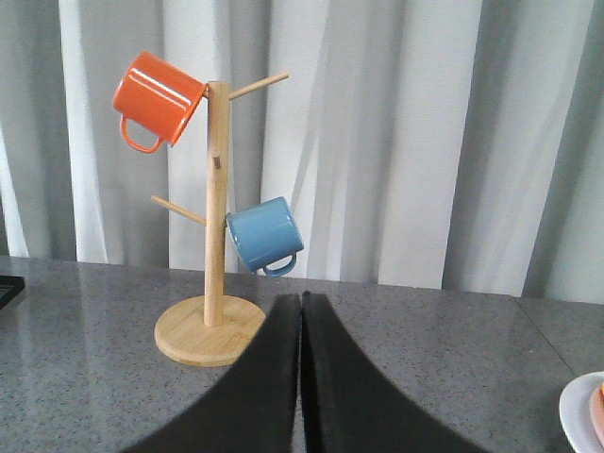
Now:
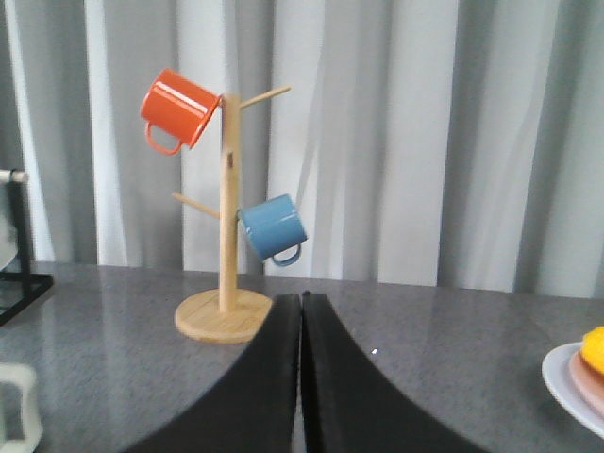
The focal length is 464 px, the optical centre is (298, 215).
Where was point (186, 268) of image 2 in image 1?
[172, 266]
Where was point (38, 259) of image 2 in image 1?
[10, 254]
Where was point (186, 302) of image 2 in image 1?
[168, 313]
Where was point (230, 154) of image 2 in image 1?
[217, 156]
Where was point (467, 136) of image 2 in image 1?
[483, 129]
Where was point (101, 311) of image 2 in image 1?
[75, 322]
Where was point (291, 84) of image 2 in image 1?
[287, 68]
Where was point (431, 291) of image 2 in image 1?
[436, 295]
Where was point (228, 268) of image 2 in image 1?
[215, 280]
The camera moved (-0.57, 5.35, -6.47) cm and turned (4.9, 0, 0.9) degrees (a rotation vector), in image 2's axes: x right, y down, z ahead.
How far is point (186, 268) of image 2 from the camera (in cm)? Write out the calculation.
Same point in image 1: (172, 266)
Lens distortion: small
Corrected for the turn = (172, 266) rotated by (-4.9, 0, -0.9) degrees = (171, 309)
Disparity in y = 309 - 268 = 41 px
Pixels from centre = 309 - 215 = 94 px
Depth = (focal length · move down - pixels from centre · move ahead) / disparity = (464 · 5.35 - 94 · (-6.47)) / 41 = (2482.4 - (-608.18)) / 41 = 3090.58 / 41 = 75.4 cm
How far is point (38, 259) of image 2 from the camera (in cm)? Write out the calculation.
Same point in image 1: (10, 254)
Lens distortion: small
Corrected for the turn = (10, 254) rotated by (-4.9, 0, -0.9) degrees = (8, 299)
Disparity in y = 299 - 259 = 40 px
Pixels from centre = 299 - 215 = 84 px
Depth = (focal length · move down - pixels from centre · move ahead) / disparity = (464 · 5.35 - 84 · (-6.47)) / 40 = (2482.4 - (-543.48)) / 40 = 3025.88 / 40 = 75.6 cm
